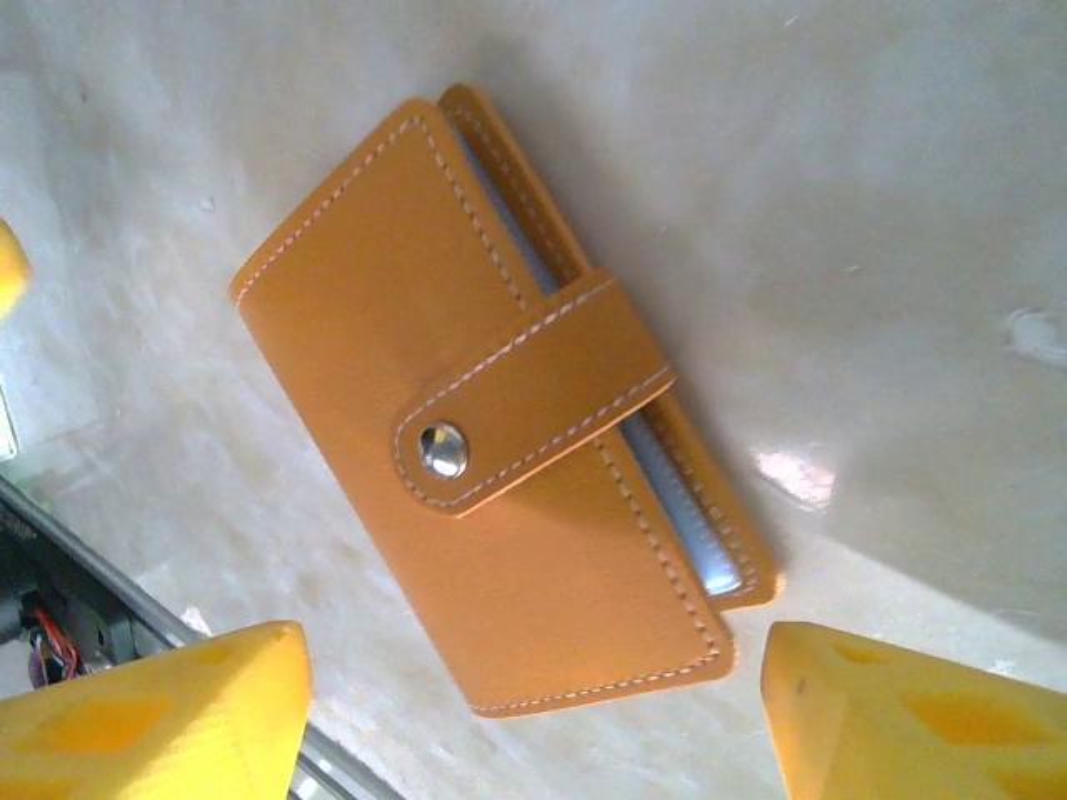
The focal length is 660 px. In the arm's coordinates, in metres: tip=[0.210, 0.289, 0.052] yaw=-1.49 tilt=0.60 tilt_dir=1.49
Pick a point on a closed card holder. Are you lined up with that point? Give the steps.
Closed card holder: at (484, 400)
Going straight down, the gripper lands at: (606, 581)
Gap right in the picture ≈ -0.020 m
Gap up in the picture ≈ 0.030 m
Picture right, in the arm's axes = (cos(yaw), sin(yaw)) = (cos(-1.49), sin(-1.49)) = (0.081, -0.997)
Picture up, in the arm's axes = (-sin(yaw), cos(yaw)) = (0.997, 0.081)
Move = gap right × picture right + gap up × picture up = -0.020 × (0.081, -0.997) + 0.030 × (0.997, 0.081) = (0.028, 0.022) m
New position = tip + move = (0.210, 0.289) + (0.028, 0.022) = (0.238, 0.311) m
Length of the move = √(0.028² + 0.022²) = 0.036 m
Lined up (within 0.02 m)? 0.036 ≥ 0.02, so no
